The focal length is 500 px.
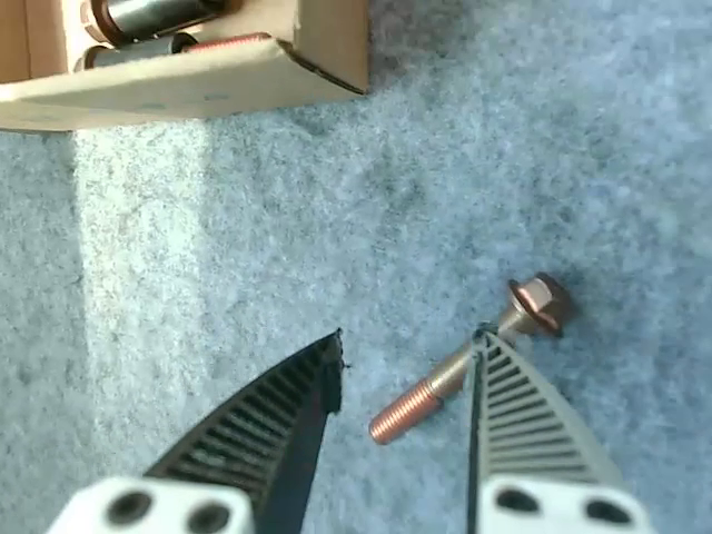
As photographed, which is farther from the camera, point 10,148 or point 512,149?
point 10,148

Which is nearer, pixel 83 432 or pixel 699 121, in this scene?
pixel 699 121

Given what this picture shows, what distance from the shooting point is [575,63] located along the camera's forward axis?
132mm

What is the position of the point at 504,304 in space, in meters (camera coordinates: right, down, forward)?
(0.043, 0.011, 0.146)

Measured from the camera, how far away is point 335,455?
176 mm

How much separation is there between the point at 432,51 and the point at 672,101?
0.064m

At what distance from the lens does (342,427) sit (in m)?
0.174

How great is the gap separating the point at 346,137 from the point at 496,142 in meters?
0.047

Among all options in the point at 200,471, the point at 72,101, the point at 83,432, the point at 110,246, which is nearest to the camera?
the point at 200,471

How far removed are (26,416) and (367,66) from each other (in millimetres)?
228

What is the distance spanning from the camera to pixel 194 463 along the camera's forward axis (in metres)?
0.085

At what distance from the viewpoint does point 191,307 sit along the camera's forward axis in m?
0.193

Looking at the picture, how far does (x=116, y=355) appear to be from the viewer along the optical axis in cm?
21.2

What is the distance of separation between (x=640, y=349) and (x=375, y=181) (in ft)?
0.289

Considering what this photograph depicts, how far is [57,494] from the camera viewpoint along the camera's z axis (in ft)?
0.788

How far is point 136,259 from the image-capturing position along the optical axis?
0.658ft

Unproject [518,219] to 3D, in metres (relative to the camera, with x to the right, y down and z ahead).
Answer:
(0.046, -0.013, 0.142)

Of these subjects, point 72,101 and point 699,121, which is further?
point 72,101

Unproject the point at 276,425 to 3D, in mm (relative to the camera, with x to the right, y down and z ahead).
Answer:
(-15, 30, 95)

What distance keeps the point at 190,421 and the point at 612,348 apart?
15.5 centimetres

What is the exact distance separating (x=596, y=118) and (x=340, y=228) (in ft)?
0.261

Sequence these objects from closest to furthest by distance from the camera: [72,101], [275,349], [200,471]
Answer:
[200,471] → [72,101] → [275,349]

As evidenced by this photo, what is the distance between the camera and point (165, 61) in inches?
4.67
